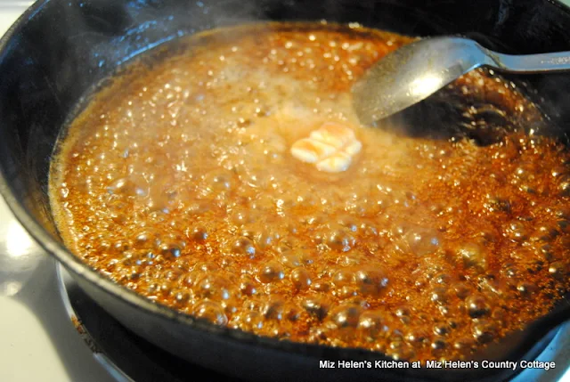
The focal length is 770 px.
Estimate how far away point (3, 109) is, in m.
0.29
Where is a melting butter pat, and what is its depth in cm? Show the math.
Position in the image: (328, 148)
Edge pixels: (291, 152), (362, 144)
Apparent size = sqrt((362 - 291)^2 + (152 - 144)^2) = 71 px
Actual size ≈ 3.1 cm
Depth = focal length * actual size / apparent size = 770 * 3.1 / 71 = 33.6 cm
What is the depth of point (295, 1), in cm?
40.2
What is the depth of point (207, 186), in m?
0.32
